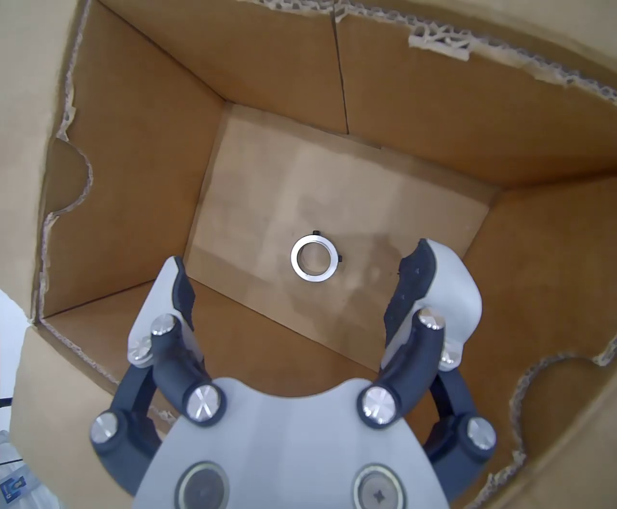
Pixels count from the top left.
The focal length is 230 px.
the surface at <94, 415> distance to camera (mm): 139
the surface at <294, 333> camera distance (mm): 266
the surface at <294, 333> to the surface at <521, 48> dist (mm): 273
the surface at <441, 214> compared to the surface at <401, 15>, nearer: surface at <401, 15>
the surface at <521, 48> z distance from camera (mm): 63
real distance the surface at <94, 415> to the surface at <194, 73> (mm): 276
